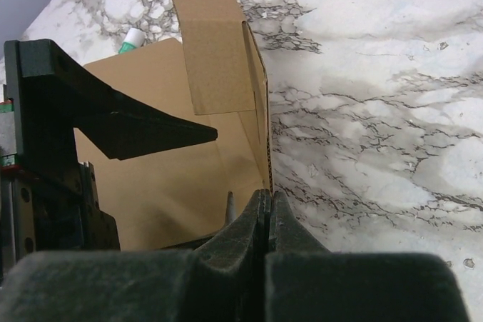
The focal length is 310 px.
the box at (198, 79) left or right of hand:
Left.
